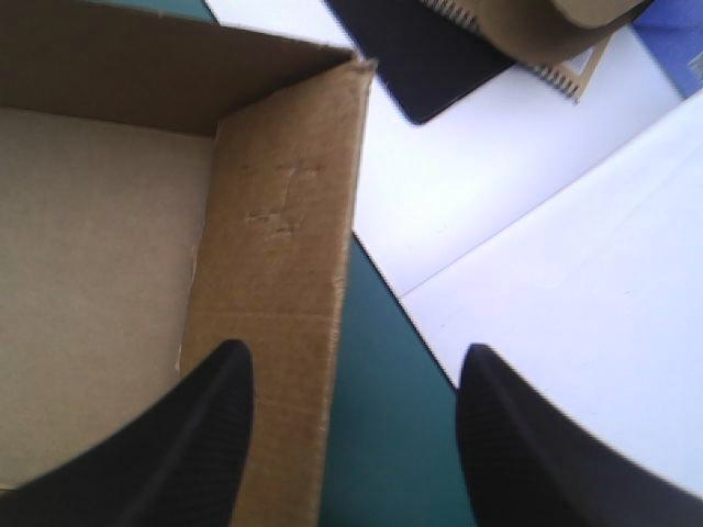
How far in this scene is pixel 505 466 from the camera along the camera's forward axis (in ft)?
0.30

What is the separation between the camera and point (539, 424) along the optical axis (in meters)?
0.09

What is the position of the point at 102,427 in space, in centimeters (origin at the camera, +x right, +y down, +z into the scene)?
(-11.8, 9.1, 26.2)

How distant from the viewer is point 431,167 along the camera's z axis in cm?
45.1

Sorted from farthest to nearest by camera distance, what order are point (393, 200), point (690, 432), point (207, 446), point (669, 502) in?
point (393, 200) → point (690, 432) → point (207, 446) → point (669, 502)

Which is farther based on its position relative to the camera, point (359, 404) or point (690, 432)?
point (690, 432)

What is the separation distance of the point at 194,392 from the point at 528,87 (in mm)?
453

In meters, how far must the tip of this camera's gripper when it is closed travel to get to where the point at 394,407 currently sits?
0.17

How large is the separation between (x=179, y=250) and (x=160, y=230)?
0.048 ft

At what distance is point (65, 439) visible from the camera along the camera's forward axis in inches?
10.20

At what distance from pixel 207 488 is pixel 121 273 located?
21.1cm

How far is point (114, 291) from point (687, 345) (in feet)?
1.14

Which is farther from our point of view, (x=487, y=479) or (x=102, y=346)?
(x=102, y=346)

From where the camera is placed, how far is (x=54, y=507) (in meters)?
0.06

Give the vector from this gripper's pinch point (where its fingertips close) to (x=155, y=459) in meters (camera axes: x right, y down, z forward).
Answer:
(-0.027, -0.002, -0.049)

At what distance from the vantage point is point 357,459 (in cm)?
27.5

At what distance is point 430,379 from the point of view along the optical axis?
288 millimetres

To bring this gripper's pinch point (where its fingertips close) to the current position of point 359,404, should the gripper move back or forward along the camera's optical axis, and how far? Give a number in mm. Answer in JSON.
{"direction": "forward", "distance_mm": 158}

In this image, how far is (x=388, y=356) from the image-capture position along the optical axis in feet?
0.94

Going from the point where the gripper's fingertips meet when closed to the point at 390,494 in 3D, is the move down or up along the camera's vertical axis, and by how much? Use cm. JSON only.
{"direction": "down", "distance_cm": 9.6}

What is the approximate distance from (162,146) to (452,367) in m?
0.20

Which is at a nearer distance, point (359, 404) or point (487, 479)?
point (487, 479)

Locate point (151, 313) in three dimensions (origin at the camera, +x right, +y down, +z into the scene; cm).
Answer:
(-10.0, 3.8, 27.6)

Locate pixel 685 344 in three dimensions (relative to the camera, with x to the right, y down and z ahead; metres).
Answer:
(0.216, 0.068, 0.353)

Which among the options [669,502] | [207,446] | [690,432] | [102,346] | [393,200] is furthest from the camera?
[393,200]

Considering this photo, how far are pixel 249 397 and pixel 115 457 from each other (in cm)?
4.4

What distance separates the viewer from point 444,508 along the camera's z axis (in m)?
0.28
